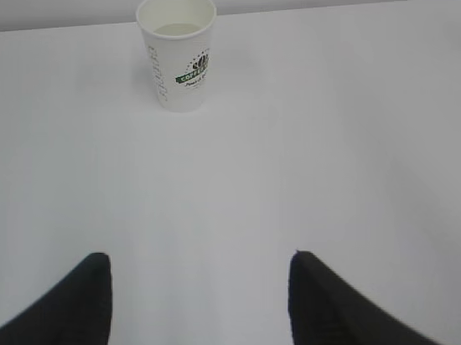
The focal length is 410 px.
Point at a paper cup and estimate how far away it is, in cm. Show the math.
Pixel: (174, 20)
Opposite edges: (146, 46), (209, 55)
Apparent span = sqrt((209 - 146)^2 + (55 - 46)^2) = 64 px
Actual span ≈ 7.0 cm
Depth = focal length * actual span / apparent span = 410 * 7.0 / 64 = 44.8 cm
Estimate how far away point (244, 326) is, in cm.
35.0
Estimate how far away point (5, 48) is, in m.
0.612
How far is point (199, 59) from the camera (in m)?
0.452
